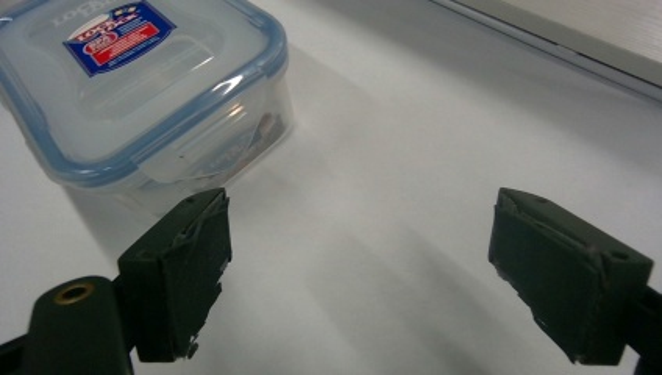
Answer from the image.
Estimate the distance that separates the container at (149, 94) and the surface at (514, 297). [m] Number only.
0.146
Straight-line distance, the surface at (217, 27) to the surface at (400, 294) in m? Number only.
0.123
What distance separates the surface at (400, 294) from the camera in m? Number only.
0.125
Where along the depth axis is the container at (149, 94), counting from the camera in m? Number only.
0.116
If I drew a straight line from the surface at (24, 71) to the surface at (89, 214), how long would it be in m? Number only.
0.063
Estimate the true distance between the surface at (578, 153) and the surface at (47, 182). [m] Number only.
0.249
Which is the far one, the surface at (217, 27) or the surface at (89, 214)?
surface at (89, 214)
